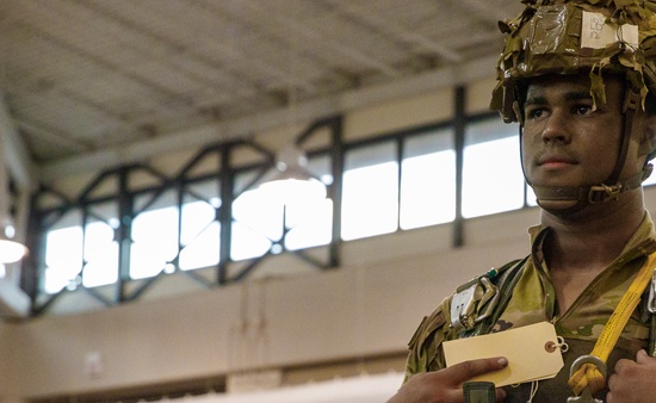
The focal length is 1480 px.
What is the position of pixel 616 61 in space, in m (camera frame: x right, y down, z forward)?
(0.53, -0.26, 2.72)

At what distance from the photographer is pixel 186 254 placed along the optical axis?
2477 centimetres

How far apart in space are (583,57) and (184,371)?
20829mm

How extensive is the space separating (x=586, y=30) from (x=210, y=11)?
18.1 meters

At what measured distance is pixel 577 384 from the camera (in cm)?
248

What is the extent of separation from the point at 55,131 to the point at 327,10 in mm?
7503

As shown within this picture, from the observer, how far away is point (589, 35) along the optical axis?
8.97 ft

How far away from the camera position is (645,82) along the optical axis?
2.76 m

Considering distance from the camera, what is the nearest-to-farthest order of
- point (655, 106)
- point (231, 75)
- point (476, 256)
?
1. point (655, 106)
2. point (476, 256)
3. point (231, 75)

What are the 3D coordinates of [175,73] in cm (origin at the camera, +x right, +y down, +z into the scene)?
(-236, -199, 2306)

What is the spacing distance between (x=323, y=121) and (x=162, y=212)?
3770 mm

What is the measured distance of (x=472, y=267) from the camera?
64.4ft

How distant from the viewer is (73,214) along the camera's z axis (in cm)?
2673

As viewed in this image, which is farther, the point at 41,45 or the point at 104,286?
the point at 104,286

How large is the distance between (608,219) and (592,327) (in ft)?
0.81

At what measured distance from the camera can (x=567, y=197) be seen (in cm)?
275

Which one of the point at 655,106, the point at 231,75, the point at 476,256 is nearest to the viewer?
the point at 655,106

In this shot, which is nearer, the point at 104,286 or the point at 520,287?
the point at 520,287

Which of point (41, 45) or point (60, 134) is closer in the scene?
point (41, 45)

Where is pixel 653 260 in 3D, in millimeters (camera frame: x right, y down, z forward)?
(607, 110, 2751)

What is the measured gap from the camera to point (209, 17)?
20745 mm

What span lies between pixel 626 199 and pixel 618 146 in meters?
0.12

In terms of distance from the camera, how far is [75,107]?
2474 centimetres
